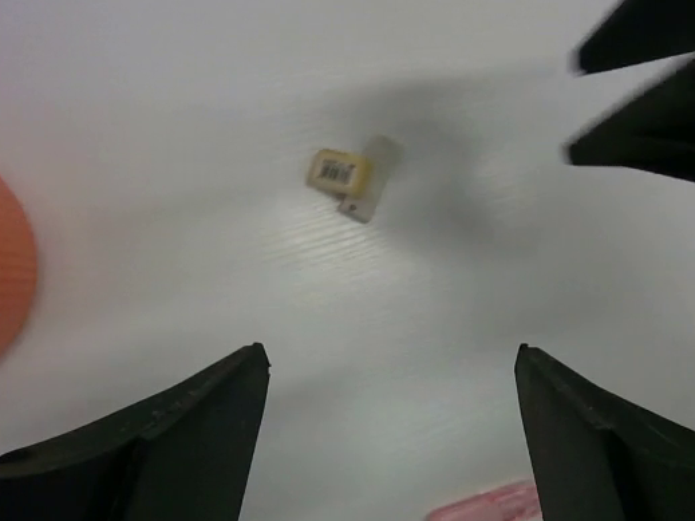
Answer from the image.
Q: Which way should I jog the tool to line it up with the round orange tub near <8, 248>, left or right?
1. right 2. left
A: 2
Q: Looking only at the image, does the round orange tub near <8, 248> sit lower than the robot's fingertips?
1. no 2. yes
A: 1
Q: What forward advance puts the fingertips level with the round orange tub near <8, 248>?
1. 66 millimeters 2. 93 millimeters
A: 2
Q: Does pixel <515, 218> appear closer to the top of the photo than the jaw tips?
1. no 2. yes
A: 2
